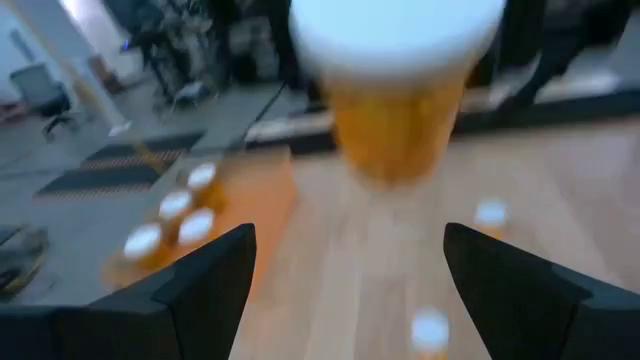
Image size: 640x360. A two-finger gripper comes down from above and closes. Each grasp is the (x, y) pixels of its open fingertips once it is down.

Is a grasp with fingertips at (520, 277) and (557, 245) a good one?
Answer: No

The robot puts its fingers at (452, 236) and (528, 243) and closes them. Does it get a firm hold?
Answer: Yes

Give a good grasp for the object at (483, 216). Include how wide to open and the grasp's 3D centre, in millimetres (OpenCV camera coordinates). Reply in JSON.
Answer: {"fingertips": [[465, 222], [519, 245]], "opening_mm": 55, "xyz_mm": [170, 50, 325]}

